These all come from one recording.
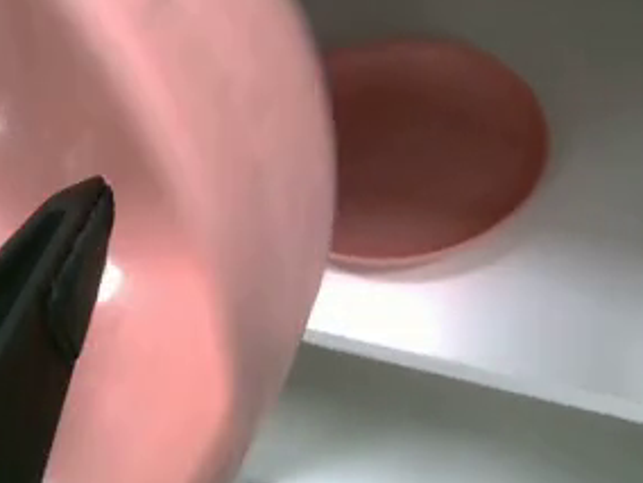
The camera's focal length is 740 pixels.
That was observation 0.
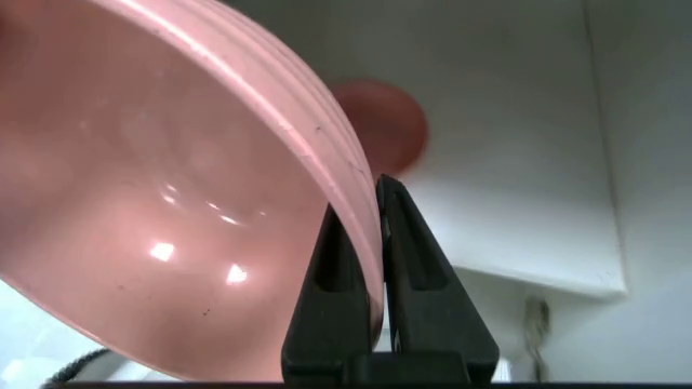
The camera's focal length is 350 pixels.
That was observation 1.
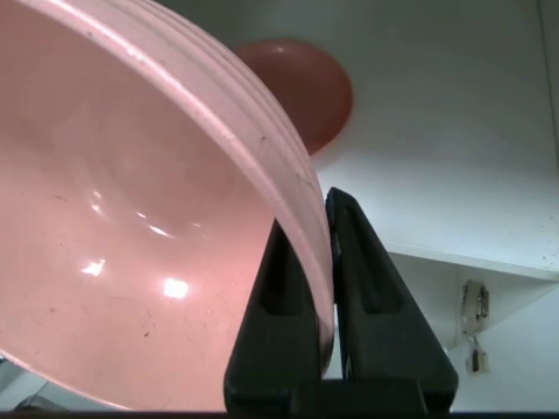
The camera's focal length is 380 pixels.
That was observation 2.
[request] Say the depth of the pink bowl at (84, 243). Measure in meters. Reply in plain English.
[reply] About 0.158 metres from the camera.
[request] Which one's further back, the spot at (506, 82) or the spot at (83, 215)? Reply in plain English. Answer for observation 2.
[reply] I think the spot at (506, 82).
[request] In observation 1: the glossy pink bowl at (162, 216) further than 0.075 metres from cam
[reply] yes
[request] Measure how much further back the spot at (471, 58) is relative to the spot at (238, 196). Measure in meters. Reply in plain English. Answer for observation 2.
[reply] My estimate is 0.199 metres.
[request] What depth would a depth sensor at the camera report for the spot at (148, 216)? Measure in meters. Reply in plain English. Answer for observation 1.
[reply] Depth: 0.155 metres.
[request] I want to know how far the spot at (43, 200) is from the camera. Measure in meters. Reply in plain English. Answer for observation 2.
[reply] Maybe 0.149 metres.
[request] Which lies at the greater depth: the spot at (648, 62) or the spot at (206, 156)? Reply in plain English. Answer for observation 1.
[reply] The spot at (648, 62), by depth.
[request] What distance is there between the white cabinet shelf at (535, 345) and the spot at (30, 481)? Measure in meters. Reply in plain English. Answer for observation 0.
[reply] My estimate is 0.268 metres.
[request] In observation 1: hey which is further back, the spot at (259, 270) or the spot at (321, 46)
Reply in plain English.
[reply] It's the spot at (321, 46).
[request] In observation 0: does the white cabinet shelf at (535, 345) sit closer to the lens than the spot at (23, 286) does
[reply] no
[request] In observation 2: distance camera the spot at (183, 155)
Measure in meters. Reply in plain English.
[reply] Approximately 0.141 metres.
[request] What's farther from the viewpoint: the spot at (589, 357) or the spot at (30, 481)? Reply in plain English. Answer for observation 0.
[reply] Probably the spot at (589, 357).
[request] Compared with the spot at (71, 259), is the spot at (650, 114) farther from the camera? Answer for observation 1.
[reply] yes
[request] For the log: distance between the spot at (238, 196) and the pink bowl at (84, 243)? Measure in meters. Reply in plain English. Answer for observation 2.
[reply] I get 0.070 metres.
